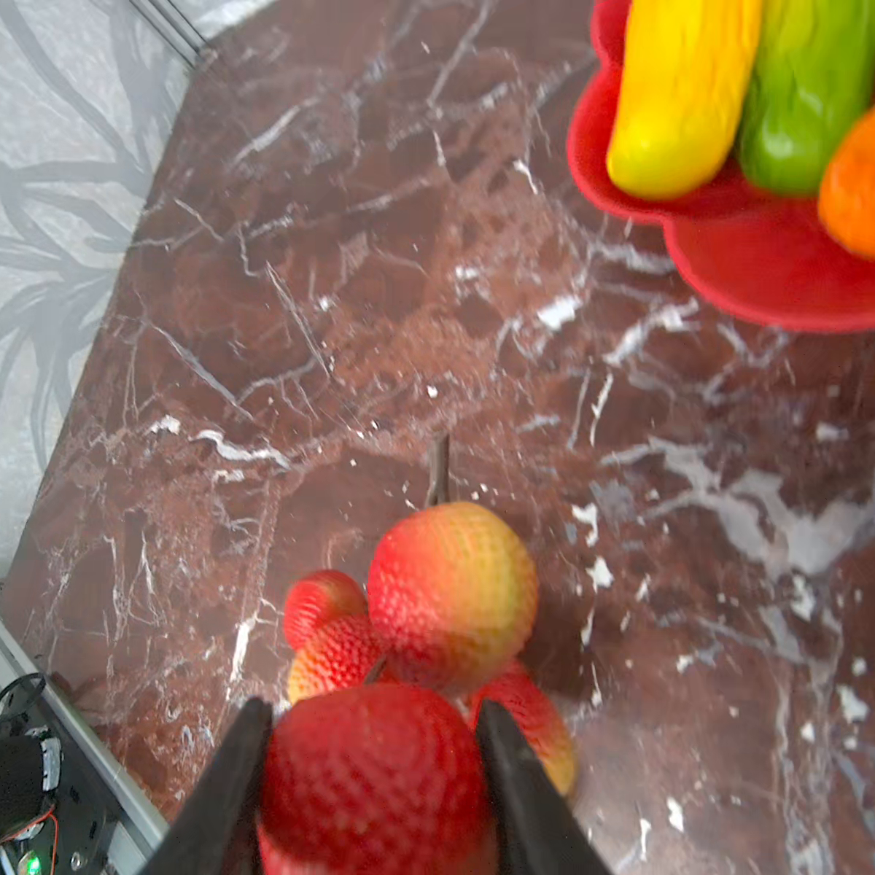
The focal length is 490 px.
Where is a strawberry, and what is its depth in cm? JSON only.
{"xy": [373, 791], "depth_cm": 6.8}
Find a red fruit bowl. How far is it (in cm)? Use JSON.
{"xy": [752, 250], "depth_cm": 19.4}
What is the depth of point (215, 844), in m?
0.062
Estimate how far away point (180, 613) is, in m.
0.368
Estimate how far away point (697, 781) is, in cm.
17.8
